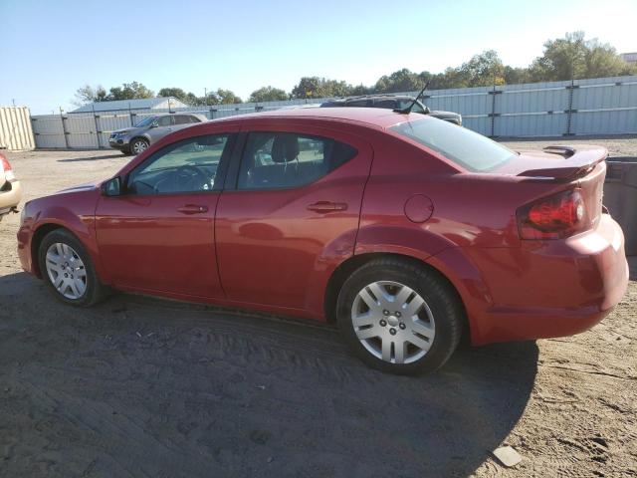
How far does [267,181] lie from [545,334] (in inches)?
78.6

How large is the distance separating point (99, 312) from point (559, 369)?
369cm

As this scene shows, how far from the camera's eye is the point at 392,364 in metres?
3.27

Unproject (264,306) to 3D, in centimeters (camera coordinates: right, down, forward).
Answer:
(-39, 48, 371)

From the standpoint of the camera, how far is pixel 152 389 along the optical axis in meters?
3.26

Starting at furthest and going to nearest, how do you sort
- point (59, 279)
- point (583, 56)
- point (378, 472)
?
point (583, 56)
point (59, 279)
point (378, 472)

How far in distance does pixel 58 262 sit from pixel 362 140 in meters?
3.05

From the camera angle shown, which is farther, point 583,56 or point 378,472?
point 583,56

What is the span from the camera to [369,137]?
3287 millimetres

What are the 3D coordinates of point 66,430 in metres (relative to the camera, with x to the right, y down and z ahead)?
(-1.40, 1.06, 2.88)

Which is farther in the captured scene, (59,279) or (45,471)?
(59,279)

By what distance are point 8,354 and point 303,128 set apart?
8.88 ft

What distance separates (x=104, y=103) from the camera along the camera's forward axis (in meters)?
60.0

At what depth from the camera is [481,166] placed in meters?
3.22

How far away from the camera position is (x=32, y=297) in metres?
4.99

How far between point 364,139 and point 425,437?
1.78 meters

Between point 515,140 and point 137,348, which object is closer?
point 137,348

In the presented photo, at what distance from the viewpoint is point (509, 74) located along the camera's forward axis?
60906 millimetres

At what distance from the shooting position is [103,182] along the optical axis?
172 inches

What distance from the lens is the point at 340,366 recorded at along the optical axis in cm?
345

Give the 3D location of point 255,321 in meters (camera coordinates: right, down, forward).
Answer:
(-0.51, 0.66, 4.21)

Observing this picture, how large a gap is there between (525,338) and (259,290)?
1753mm

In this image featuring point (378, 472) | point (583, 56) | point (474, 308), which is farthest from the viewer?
point (583, 56)
